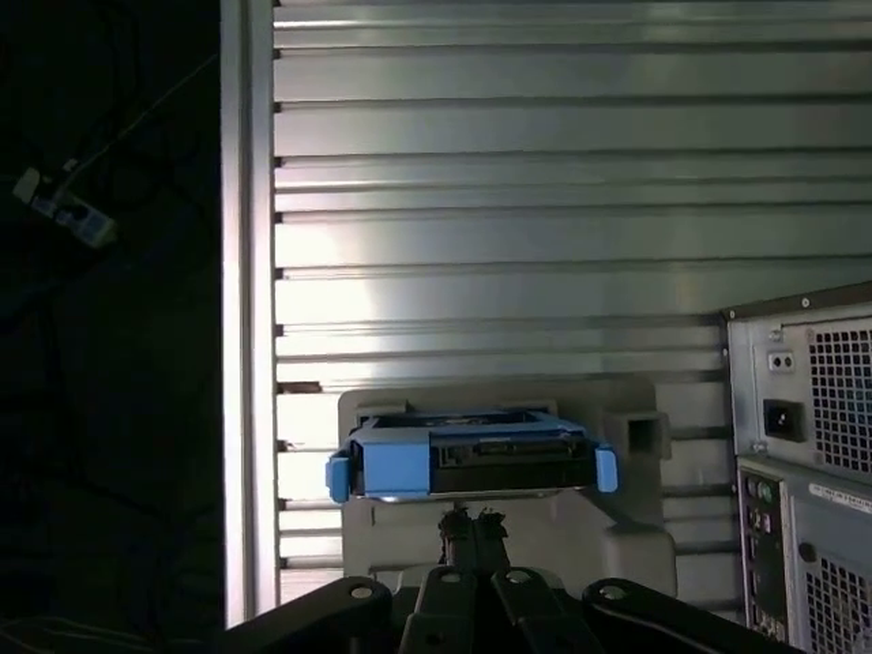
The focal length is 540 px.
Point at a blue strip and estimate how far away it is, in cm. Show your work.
Location: (606, 462)
Edges: (605, 447), (608, 492)
Apparent size = √((608 - 605)² + (492 - 447)²) = 45 px
Actual size ≈ 1.7 cm
Depth = focal length · actual size / apparent size = 540 · 1.7 / 45 = 20.4 cm
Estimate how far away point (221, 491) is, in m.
1.175
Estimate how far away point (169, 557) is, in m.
1.167
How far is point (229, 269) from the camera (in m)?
0.374
